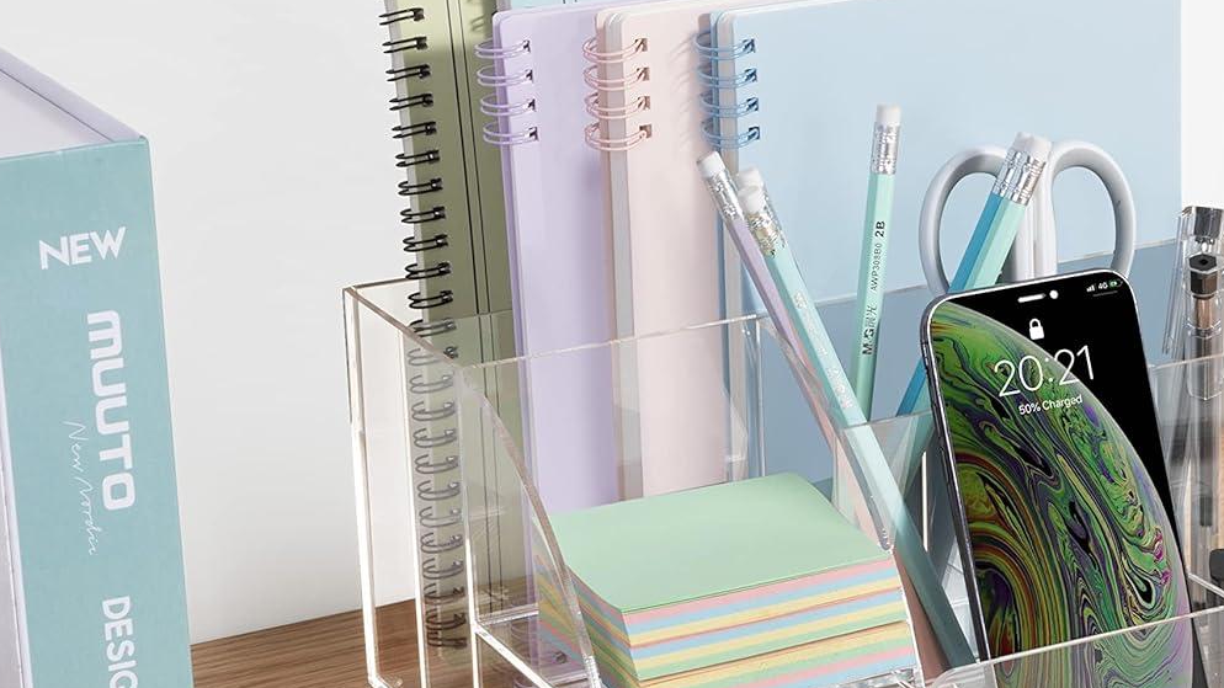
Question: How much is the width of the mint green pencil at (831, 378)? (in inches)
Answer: My estimate is 0.3 inches.

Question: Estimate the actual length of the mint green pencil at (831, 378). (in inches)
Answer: About 6.4 inches, I think.

